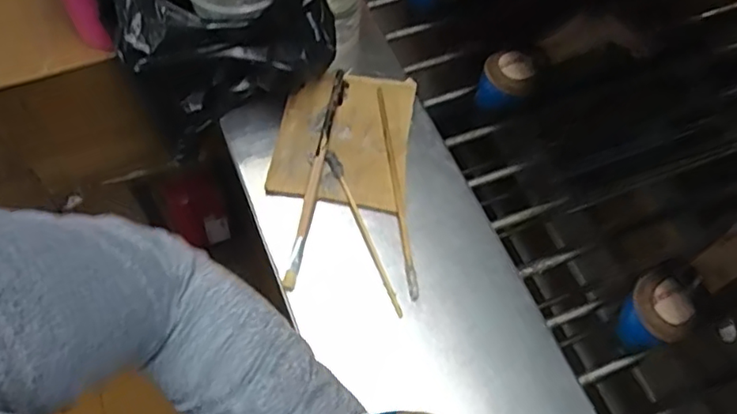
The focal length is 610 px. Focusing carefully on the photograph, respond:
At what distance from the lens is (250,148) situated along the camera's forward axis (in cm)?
70.4

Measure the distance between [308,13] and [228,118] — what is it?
15.5cm

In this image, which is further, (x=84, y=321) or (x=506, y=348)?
(x=506, y=348)

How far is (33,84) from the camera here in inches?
33.71

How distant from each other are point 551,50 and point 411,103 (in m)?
0.192

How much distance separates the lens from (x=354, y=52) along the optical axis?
786 millimetres

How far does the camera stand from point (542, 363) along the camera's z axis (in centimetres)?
59.7

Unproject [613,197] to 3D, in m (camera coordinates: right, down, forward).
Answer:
(0.426, -0.016, 1.054)

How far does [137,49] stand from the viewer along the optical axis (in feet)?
2.025

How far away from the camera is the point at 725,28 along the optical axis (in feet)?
3.169

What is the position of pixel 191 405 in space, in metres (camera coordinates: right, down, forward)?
(-0.095, 0.107, 0.327)

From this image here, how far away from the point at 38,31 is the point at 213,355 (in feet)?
2.532

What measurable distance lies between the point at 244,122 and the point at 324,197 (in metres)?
0.145

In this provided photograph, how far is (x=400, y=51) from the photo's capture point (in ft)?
2.963

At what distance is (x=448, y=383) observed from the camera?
581mm

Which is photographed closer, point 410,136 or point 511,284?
point 511,284

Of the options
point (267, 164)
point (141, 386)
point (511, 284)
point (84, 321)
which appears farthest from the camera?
point (267, 164)

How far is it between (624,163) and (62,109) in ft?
3.109

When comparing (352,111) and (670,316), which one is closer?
(670,316)

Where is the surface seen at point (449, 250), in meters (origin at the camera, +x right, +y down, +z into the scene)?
(0.087, 0.046, 0.650)

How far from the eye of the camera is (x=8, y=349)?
0.625 feet

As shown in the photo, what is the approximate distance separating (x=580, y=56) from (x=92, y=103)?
0.722 m

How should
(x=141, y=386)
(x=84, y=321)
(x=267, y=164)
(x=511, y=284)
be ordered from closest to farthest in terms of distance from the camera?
1. (x=84, y=321)
2. (x=141, y=386)
3. (x=511, y=284)
4. (x=267, y=164)
